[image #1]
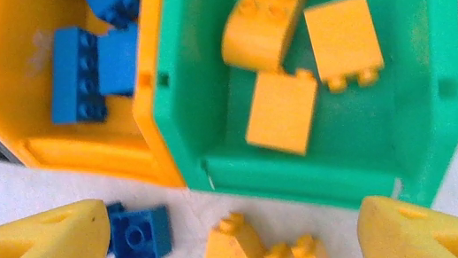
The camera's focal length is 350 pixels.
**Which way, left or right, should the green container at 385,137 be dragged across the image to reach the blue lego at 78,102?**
left

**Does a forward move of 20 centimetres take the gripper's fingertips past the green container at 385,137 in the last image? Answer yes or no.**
yes

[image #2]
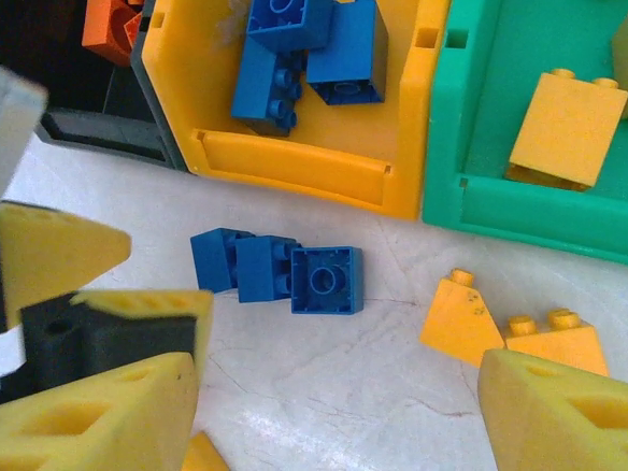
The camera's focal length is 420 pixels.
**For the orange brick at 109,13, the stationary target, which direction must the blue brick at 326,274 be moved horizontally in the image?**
left

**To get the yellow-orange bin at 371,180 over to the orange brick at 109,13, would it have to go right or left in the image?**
left

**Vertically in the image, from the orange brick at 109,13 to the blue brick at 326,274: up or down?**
down

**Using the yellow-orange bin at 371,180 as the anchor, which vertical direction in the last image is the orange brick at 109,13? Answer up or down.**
up

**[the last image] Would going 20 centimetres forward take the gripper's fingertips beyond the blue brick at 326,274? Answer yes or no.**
yes

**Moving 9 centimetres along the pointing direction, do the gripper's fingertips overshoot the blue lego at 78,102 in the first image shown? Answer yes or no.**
no

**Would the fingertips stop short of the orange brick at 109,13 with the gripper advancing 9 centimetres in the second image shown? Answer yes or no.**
yes

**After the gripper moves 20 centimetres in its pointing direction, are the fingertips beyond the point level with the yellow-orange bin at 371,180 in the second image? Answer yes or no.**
yes

